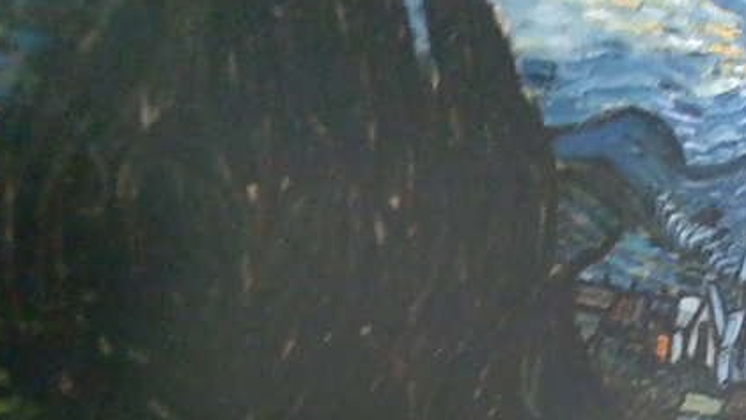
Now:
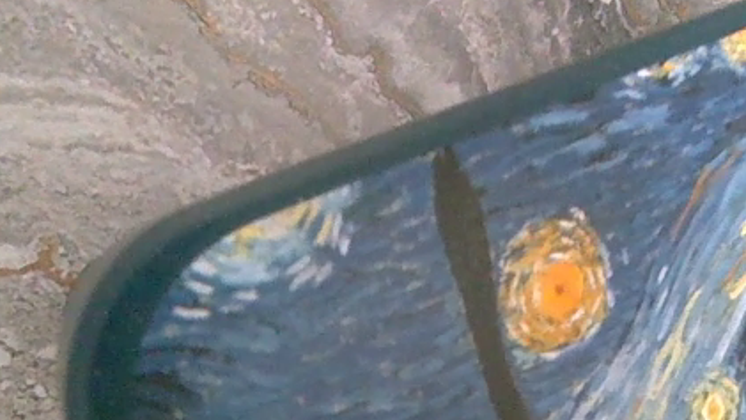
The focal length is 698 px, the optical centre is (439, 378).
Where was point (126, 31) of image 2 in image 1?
out of view
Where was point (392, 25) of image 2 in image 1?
out of view
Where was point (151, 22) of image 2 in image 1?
out of view
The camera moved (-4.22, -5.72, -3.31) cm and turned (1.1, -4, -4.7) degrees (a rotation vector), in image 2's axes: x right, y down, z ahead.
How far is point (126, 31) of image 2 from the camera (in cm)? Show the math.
In image 1: out of view, so can't triangulate
Estimated depth: about 10.8 cm
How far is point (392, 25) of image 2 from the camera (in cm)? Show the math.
In image 1: out of view, so can't triangulate
Estimated depth: about 13.0 cm
